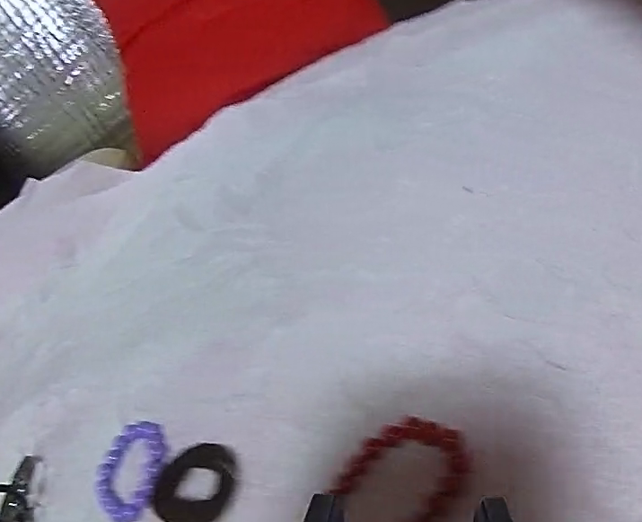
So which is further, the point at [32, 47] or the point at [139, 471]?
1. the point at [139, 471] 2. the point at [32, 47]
2
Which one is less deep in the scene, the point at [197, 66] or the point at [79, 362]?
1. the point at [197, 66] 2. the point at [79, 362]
2
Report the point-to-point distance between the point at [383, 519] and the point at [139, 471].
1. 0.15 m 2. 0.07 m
1
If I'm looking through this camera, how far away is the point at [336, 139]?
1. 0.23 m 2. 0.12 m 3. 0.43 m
3
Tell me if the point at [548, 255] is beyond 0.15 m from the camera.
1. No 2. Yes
2
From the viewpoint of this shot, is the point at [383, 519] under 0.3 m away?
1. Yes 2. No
1
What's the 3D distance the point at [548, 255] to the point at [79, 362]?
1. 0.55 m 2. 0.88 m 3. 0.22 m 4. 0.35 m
4
